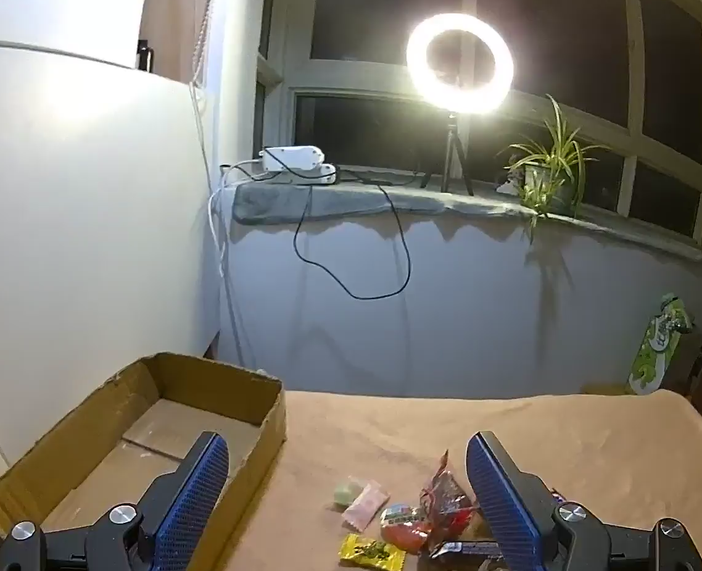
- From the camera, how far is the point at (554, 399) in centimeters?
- 42.7 cm.
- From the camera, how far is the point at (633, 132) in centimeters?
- 135.1 cm.
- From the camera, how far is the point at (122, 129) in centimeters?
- 37.2 cm.
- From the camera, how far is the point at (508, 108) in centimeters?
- 137.1 cm.
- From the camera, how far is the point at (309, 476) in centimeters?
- 30.0 cm.
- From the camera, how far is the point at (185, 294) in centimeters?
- 62.0 cm.
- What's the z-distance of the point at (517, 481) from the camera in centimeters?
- Roughly 7.8 cm.
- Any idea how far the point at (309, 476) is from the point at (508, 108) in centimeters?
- That's roughly 157.0 cm.
